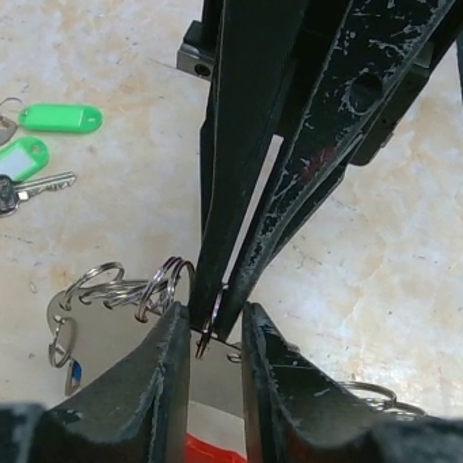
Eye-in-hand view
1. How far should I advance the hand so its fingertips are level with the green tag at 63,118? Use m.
0.175 metres.
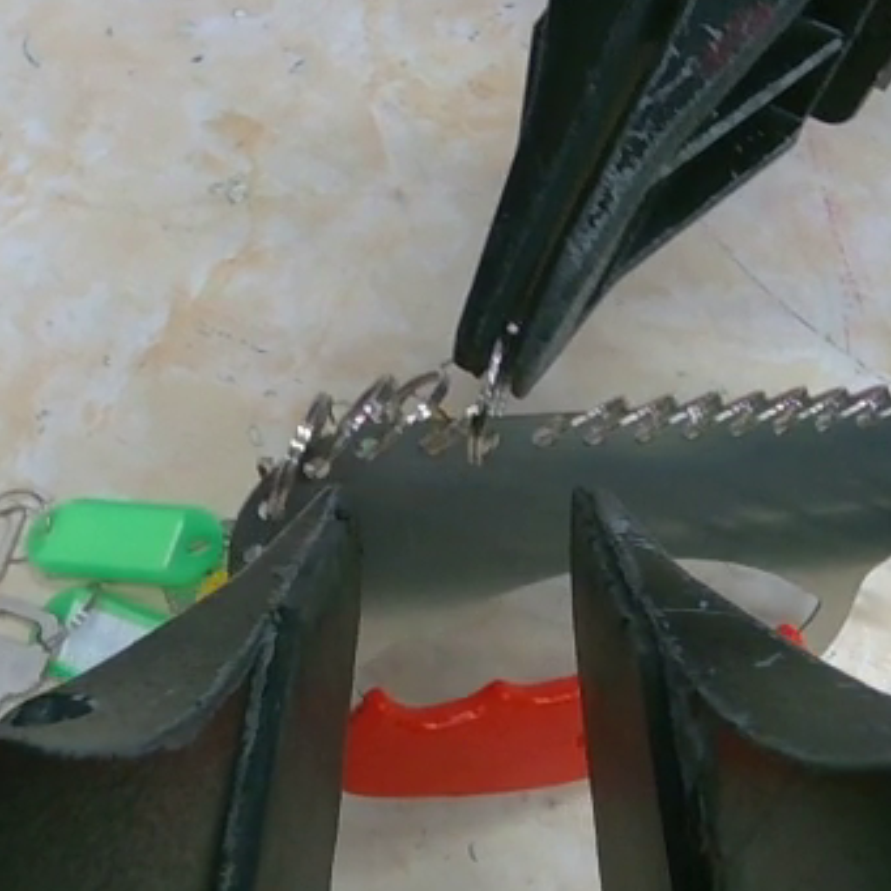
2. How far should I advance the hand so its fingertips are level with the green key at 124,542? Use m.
0.047 metres.
